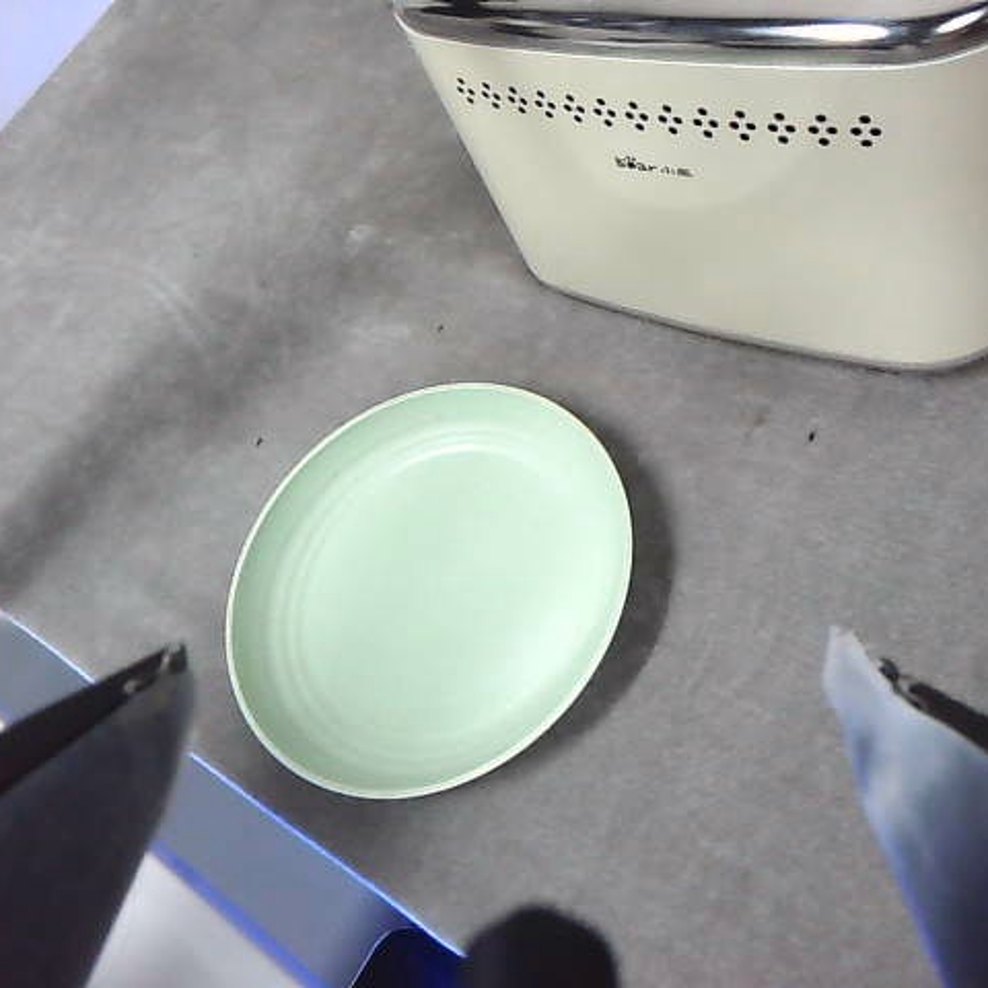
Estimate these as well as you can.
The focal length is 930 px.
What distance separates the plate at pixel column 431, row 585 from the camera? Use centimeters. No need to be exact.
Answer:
44 centimeters.
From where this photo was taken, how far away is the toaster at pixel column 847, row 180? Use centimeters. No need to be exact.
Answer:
31 centimeters.
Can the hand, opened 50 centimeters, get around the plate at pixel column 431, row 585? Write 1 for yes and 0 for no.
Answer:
1
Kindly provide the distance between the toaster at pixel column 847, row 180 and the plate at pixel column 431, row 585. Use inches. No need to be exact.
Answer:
10 inches.
